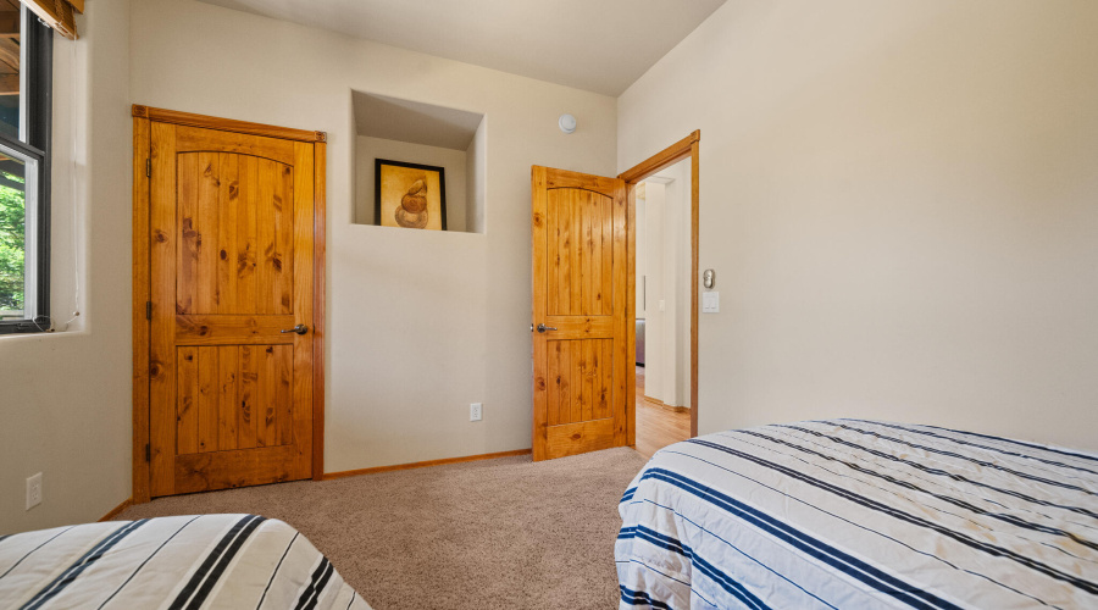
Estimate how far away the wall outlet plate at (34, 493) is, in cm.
156.3
